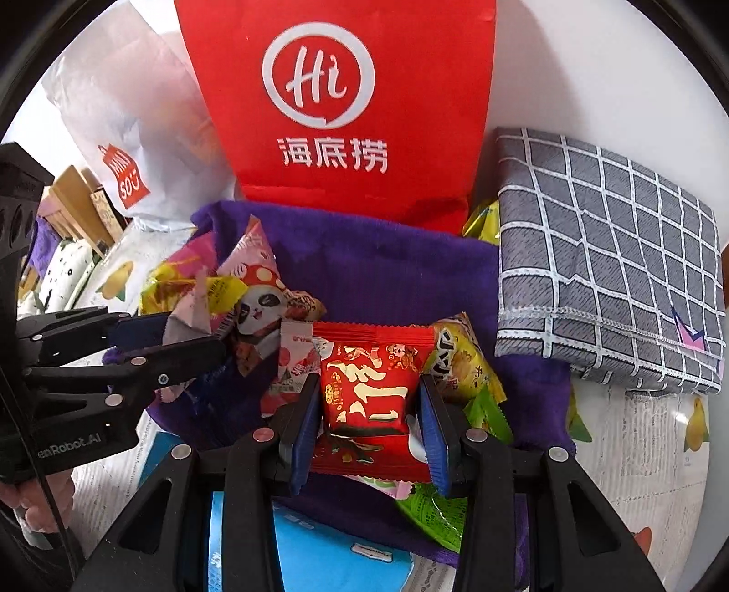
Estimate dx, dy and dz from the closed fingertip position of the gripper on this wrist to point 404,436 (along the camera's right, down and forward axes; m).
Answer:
(0.011, 0.010, -0.034)

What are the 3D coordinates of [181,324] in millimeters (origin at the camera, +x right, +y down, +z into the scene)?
(-92, 7, 114)

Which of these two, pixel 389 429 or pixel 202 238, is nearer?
pixel 389 429

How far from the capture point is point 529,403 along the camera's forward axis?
0.146 m

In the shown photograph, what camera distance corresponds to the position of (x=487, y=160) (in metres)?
0.235

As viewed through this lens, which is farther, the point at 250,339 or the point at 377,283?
the point at 377,283

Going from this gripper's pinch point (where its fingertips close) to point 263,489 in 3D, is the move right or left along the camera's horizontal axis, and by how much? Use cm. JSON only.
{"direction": "left", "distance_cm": 2.8}

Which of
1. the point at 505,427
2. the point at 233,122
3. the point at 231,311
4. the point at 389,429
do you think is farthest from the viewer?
the point at 233,122

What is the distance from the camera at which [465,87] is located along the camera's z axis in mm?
121

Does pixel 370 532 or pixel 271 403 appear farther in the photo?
pixel 271 403

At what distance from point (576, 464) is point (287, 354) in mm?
172

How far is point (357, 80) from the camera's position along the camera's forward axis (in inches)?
5.23

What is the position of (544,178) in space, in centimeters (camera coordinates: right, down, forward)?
(15.4, -11.6, 19.4)

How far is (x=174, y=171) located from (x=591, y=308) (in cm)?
38.6

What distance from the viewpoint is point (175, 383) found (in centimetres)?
9.8

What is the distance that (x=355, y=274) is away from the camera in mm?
230

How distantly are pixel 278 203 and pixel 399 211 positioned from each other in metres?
0.121

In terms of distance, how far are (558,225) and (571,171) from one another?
82mm

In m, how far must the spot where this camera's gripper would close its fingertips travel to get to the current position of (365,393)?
0.027

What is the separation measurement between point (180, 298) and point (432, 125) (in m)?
0.194

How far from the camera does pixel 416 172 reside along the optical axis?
0.185 metres

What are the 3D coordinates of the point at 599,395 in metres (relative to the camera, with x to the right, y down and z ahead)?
(0.183, 0.069, 0.161)

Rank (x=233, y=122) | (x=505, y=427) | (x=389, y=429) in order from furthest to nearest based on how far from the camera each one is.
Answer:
(x=233, y=122), (x=505, y=427), (x=389, y=429)

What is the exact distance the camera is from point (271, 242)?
0.252 m

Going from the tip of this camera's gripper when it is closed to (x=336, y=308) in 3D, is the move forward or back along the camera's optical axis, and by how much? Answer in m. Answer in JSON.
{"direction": "forward", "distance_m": 0.087}

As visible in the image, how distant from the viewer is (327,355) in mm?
116

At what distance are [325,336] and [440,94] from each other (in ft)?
0.509
